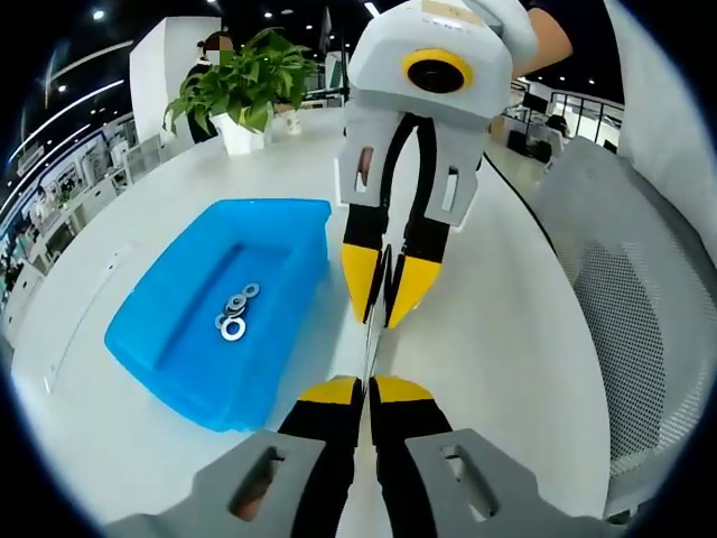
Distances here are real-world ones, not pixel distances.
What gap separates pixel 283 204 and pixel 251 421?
0.16 m

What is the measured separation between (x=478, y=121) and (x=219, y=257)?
0.23m

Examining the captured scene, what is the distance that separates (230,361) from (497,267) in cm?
23.3

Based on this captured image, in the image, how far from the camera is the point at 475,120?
93 millimetres

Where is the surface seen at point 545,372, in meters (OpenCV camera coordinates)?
(0.129, 0.073, 0.119)

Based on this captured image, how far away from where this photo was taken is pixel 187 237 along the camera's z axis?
0.513 feet

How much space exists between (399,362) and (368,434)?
0.05 m

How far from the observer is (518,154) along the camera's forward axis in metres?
3.67

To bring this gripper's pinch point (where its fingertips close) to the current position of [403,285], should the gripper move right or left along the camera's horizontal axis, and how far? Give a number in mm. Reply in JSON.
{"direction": "right", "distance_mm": 19}

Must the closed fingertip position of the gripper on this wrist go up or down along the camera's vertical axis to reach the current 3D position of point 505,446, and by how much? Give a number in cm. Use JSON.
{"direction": "down", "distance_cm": 4.4}

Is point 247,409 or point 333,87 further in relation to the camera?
point 333,87

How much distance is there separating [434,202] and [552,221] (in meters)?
0.27

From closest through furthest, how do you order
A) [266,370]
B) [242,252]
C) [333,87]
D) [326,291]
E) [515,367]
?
[266,370]
[515,367]
[326,291]
[242,252]
[333,87]

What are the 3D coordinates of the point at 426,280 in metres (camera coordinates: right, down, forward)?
(0.034, 0.006, 0.125)

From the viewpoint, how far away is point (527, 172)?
9.538 ft

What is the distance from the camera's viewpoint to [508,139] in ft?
12.09

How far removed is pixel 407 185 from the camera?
12.67 inches

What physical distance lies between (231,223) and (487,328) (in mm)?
238

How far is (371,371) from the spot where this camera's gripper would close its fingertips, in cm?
1.6

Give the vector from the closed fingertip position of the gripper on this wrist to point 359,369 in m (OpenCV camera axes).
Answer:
(-0.006, 0.001, 0.018)

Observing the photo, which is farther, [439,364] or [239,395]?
[439,364]

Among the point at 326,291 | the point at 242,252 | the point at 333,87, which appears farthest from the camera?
the point at 333,87

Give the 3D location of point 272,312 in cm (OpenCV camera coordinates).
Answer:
(-4.4, 2.1, 10.8)

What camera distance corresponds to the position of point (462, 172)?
114mm

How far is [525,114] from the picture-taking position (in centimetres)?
323.0

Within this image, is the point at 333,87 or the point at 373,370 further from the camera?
the point at 333,87

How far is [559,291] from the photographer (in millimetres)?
172
